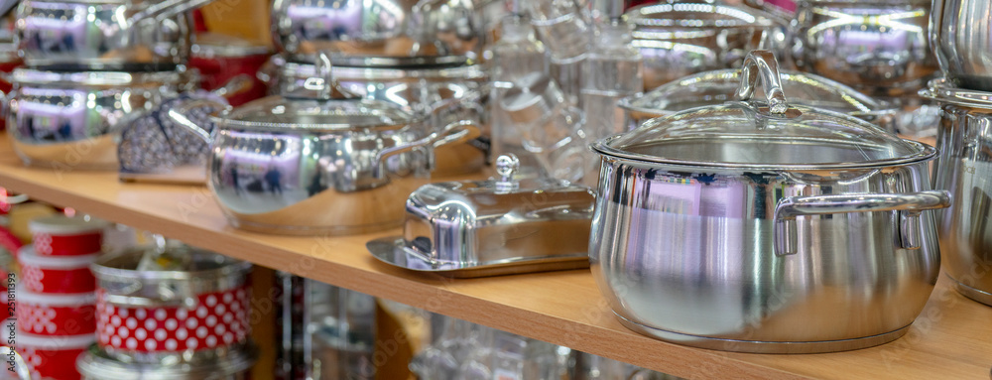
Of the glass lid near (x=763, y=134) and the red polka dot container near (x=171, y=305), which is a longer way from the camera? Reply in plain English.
I think the red polka dot container.
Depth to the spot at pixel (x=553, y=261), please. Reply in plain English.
1.33 m or so.
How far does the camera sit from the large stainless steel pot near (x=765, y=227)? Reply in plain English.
It's roughly 1.04 m from the lens.
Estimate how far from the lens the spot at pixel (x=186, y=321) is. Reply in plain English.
It's 1.80 m away.
